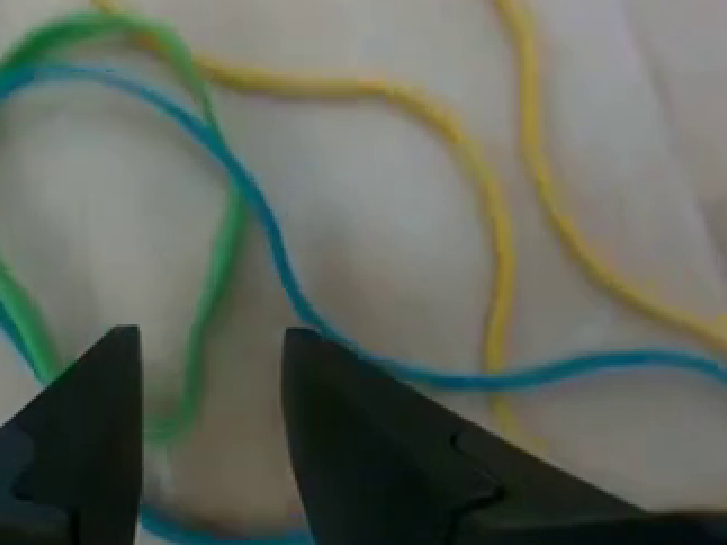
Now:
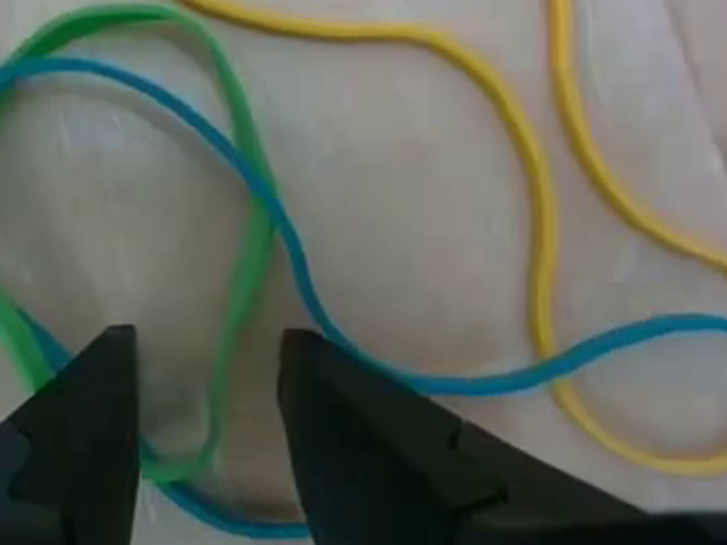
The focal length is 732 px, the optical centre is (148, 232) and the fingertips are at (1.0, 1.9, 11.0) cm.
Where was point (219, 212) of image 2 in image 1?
[196, 223]
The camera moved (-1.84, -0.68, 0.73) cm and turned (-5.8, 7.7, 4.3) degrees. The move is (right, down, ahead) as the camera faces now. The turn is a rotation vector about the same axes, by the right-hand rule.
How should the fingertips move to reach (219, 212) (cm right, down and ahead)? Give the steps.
Match in image 1: (196, 223)
Lens distortion: small
With the camera's turn undone = (196, 223) rotated by (5.8, -7.7, -4.3) degrees = (94, 149)
Parallax in x = 94 - 219 = -125 px
Pixels from centre = 94 - 148 = -54 px
Depth = (focal length · move right - pixels from centre · move ahead) / parallax = (732 · (-1.84) - (-54) · 0.73) / (-125) = (-1346.88 - (-39.42)) / (-125) = -1307.46 / (-125) = 10.5 cm
Right of the camera = (x - centre x) · depth / focal length = (219 - 148) · 10.5 / 732 = 1.0 cm
Down from the camera = (y - centre y) · depth / focal length = (212 - 232) · 10.5 / 732 = -0.3 cm
From the fingertips = (right, down, depth) - fingertips = (1.0, -0.3, 10.5) - (1.0, 1.9, 11.0) = (0.0, -2.2, -0.5) cm
Would the fingertips close on that exact spot? no
